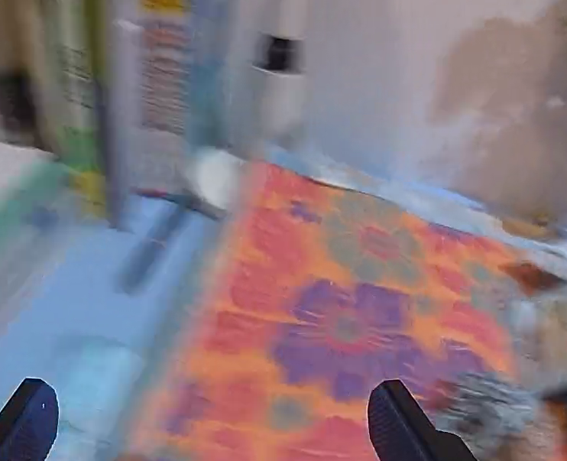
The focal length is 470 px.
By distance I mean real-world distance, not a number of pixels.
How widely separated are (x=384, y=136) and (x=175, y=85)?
247mm

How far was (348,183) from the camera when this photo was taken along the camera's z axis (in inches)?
17.30

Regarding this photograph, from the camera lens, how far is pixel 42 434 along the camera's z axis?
8.9 centimetres

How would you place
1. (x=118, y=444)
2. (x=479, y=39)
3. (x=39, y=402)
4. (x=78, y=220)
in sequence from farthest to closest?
1. (x=479, y=39)
2. (x=78, y=220)
3. (x=118, y=444)
4. (x=39, y=402)

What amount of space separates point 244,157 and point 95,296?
8.37 inches

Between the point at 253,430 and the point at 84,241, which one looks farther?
the point at 84,241

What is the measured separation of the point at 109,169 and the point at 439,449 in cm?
32.5

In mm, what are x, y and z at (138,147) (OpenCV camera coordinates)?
(-117, -70, 369)

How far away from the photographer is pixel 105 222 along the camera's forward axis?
37.0 cm

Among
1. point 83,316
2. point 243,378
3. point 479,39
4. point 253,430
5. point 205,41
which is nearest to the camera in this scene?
point 253,430

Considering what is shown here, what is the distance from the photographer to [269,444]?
232 mm

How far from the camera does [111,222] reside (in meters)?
0.37

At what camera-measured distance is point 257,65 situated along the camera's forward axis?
1.387ft

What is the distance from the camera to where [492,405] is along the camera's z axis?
234 millimetres

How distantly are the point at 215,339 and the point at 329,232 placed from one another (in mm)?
147

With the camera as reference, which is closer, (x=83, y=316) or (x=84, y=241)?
(x=83, y=316)

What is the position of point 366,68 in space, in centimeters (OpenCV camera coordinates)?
(9.0, -16.8, 46.7)

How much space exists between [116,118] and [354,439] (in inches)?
10.60

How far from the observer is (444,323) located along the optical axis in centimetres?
33.1

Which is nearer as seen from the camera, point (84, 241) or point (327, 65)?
point (84, 241)

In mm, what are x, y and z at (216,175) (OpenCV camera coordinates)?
(-62, -52, 437)

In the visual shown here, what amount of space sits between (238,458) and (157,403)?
0.05 m

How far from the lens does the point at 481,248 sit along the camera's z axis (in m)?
0.42
